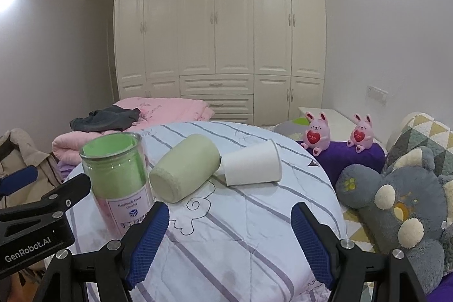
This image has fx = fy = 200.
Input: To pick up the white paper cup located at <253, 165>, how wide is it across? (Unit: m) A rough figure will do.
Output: 0.06 m.
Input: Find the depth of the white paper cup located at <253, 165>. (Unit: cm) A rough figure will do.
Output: 30 cm.
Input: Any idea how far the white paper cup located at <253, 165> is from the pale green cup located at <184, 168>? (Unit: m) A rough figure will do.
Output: 0.10 m.
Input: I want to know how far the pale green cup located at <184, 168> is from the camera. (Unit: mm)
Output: 274 mm.
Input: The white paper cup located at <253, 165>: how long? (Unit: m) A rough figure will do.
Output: 0.09 m.
